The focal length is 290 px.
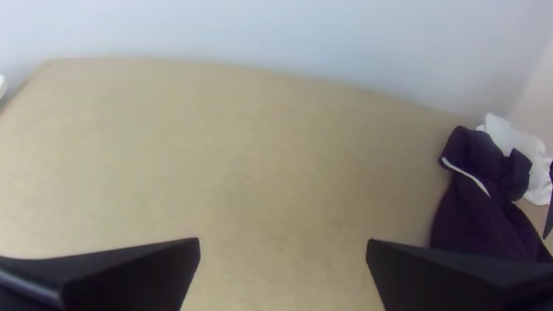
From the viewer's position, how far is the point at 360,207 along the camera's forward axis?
0.931 ft

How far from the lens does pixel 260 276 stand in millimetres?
201

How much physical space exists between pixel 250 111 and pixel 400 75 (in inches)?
15.38

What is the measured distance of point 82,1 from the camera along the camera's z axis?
0.347 meters

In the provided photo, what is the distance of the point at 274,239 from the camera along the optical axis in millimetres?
230

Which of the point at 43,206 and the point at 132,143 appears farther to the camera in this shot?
the point at 132,143

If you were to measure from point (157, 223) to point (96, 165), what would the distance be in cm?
9.4

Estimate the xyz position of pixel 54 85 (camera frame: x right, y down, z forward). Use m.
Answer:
(-0.322, -0.107, 0.314)

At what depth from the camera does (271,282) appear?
199 millimetres

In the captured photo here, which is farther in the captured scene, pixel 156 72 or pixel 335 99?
pixel 335 99

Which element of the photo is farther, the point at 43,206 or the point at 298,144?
the point at 298,144

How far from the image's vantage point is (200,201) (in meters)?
0.240

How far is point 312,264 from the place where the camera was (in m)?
0.219

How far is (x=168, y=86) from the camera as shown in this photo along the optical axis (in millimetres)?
370

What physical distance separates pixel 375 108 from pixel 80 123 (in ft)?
1.509

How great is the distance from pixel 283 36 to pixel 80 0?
37.0 cm

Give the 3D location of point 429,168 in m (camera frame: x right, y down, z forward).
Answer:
(0.228, 0.017, 0.382)
